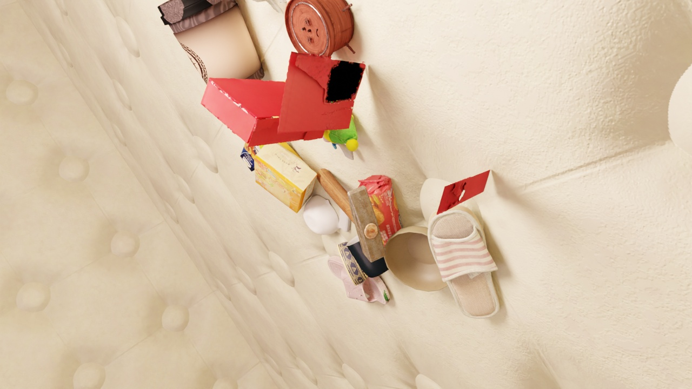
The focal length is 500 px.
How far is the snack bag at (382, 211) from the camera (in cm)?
105.7
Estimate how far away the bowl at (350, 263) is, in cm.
124.9
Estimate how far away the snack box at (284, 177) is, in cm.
124.9
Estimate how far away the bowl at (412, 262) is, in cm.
101.6
